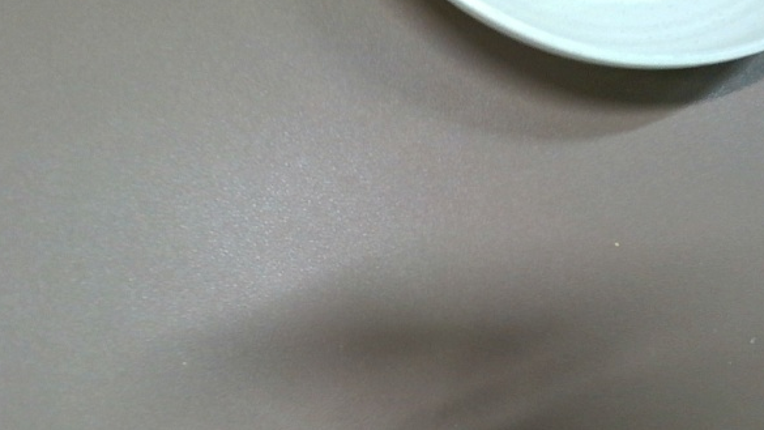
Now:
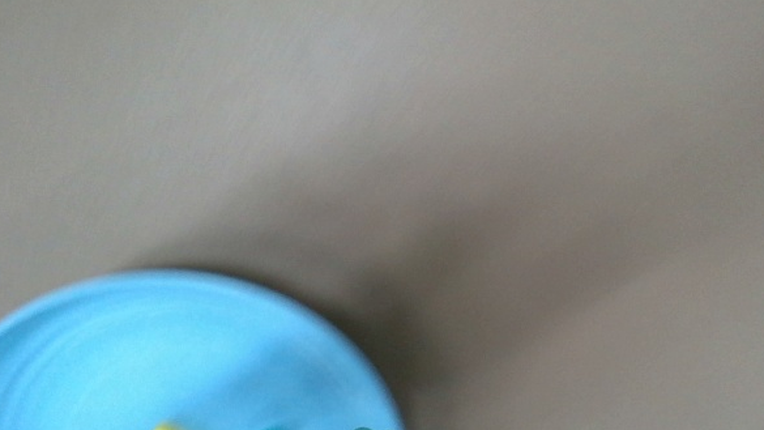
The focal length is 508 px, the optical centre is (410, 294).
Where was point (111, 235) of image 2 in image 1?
out of view
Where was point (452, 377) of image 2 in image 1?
out of view
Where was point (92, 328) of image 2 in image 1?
out of view
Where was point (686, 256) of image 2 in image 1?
out of view
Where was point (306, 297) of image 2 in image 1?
out of view
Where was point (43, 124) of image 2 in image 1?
out of view
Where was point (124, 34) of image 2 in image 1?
out of view
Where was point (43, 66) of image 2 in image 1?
out of view
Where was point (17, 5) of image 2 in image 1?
out of view
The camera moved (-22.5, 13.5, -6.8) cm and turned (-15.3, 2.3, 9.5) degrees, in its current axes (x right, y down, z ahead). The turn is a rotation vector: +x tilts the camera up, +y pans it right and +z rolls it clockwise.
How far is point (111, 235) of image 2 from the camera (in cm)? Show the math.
Match in image 1: out of view, so can't triangulate
Estimated depth: about 21.1 cm
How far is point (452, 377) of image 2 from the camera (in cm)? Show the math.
Match in image 1: out of view, so can't triangulate
Estimated depth: about 25.2 cm
